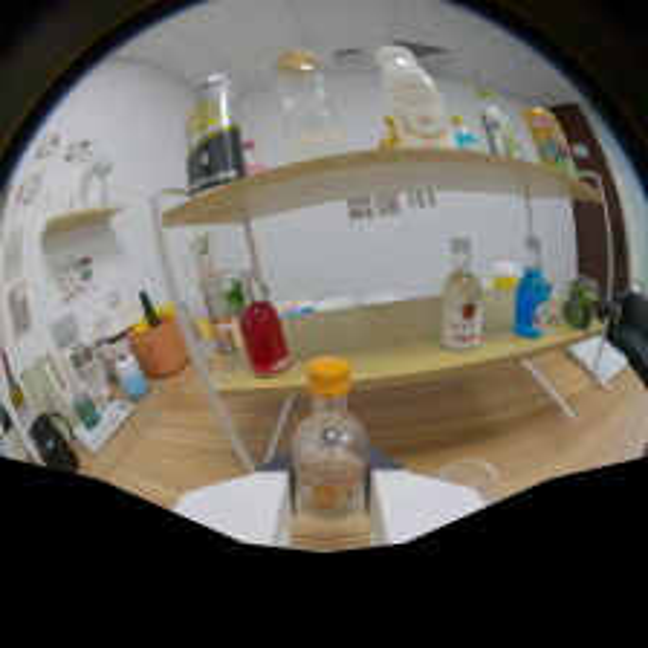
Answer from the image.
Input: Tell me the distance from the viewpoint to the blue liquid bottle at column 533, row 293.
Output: 174 millimeters.
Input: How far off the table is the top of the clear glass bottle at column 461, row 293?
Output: 252 millimeters.
